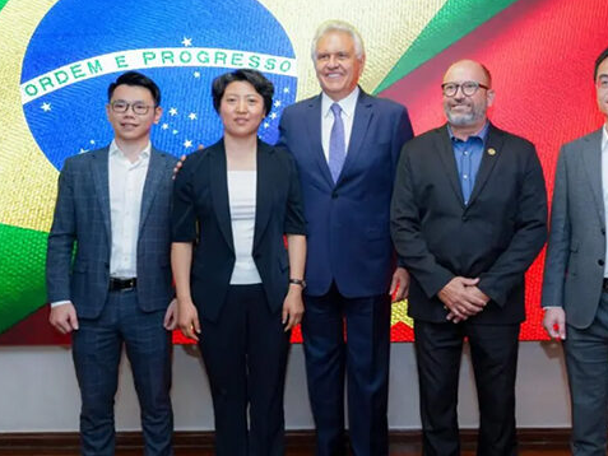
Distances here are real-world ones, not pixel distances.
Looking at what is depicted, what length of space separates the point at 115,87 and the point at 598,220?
188cm

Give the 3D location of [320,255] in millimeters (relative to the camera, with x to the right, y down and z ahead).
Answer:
(65, 106, 2933)

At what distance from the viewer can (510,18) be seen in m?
3.63

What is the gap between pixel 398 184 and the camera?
2.83m

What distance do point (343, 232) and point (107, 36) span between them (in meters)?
1.65

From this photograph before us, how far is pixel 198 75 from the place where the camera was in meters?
3.71

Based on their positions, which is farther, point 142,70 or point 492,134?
point 142,70

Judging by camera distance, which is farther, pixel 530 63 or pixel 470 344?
pixel 530 63

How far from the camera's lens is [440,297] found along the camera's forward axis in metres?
2.72

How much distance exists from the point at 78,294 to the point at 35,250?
93cm

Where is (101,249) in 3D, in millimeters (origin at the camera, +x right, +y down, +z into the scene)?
(-776, 82, 2945)

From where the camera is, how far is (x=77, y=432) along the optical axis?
12.8 ft

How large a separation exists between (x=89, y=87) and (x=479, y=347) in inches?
87.3

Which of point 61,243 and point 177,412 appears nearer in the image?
point 61,243

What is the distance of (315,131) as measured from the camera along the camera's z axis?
2.98m

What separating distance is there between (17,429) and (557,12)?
3.41 m

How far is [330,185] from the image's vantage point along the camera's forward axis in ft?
9.58

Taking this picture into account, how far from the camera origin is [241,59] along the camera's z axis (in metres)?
3.70

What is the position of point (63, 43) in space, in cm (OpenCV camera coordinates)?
(-115, -88, 372)

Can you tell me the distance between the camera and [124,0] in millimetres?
3710

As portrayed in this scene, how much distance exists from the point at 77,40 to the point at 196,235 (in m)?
1.43
